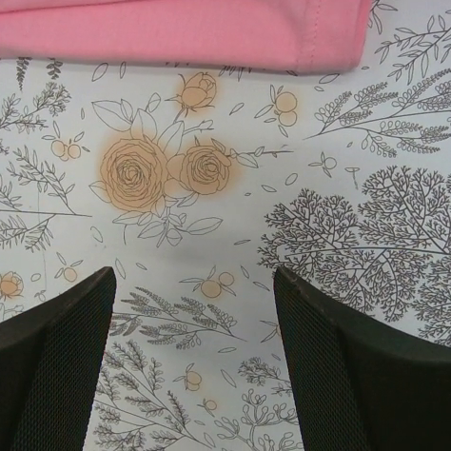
Question: The pink cloth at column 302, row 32: left or right of the hand?
Answer: Right

Question: In gripper-forward terms, how far away is the pink cloth from the tips? Report lengths in centimetres.
Answer: 9.0 cm

